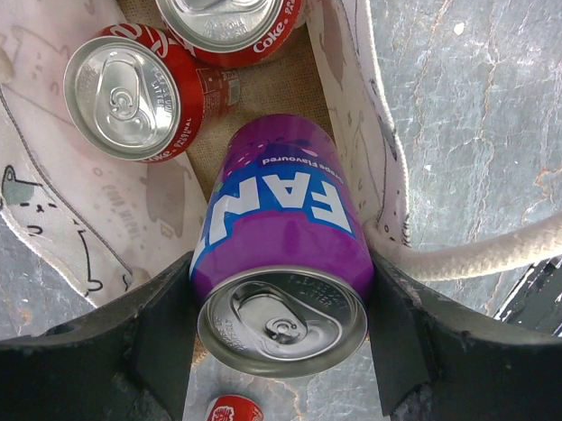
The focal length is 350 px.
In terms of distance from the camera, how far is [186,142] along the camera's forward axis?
0.173 meters

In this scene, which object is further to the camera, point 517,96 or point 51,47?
point 517,96

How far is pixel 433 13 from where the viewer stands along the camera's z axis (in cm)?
23.1

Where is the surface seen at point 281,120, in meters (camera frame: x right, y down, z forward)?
(0.000, -0.045, 0.176)

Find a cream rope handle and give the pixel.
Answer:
(500, 251)

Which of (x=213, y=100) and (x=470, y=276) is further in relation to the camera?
(x=213, y=100)

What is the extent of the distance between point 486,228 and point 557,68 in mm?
126

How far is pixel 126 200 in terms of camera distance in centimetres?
19.7

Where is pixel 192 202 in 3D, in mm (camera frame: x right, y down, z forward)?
(-66, -6, 264)

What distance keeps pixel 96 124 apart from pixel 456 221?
0.873 feet

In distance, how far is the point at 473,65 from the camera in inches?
9.49

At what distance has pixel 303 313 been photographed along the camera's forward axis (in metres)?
0.108

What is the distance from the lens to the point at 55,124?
167 mm

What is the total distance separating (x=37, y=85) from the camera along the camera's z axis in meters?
0.158

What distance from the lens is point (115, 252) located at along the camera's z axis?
17.9 cm

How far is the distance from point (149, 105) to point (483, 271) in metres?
0.144

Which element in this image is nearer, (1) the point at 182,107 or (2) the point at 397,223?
(2) the point at 397,223

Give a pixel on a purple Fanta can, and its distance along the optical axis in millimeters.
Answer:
(283, 221), 105 millimeters

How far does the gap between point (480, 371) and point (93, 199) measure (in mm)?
179
